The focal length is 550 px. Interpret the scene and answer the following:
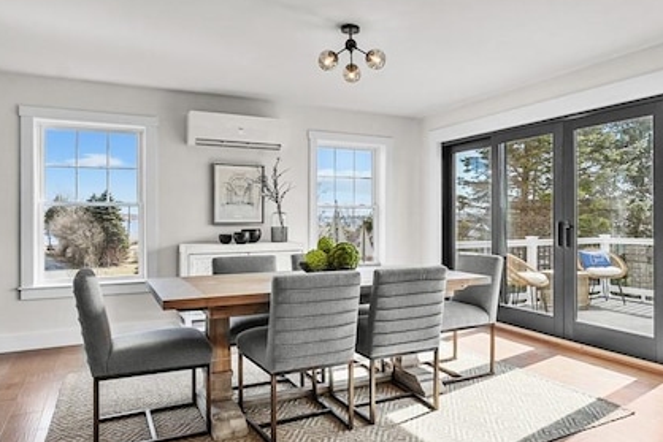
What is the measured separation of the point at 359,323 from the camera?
3398 millimetres

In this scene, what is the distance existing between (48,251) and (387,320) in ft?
12.0

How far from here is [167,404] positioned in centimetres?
349

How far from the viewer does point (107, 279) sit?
5360 mm

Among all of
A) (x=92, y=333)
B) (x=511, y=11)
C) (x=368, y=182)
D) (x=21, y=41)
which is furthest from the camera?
(x=368, y=182)

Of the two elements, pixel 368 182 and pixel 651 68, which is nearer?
pixel 651 68

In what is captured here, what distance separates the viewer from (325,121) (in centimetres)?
623

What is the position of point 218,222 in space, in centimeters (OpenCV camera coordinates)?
(-113, 1, 568)

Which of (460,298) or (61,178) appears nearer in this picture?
(460,298)

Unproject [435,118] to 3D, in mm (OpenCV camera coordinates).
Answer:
(1244, -1227, 6459)

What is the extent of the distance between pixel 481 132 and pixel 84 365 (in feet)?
13.8

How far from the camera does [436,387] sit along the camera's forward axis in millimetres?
3250

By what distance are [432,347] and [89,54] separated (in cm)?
337

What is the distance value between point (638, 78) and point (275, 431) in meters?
3.55

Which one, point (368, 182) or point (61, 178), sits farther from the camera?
point (368, 182)

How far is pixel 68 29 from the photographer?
3.80 meters

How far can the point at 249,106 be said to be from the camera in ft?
19.2

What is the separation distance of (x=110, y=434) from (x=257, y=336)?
3.01 feet

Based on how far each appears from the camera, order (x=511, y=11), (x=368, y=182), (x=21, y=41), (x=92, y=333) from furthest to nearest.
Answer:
(x=368, y=182) > (x=21, y=41) > (x=511, y=11) > (x=92, y=333)

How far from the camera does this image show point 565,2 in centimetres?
315

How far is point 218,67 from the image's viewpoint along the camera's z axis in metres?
4.69

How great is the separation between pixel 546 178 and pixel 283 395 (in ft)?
10.2

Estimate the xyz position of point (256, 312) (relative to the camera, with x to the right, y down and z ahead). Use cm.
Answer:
(-41, 51, 309)
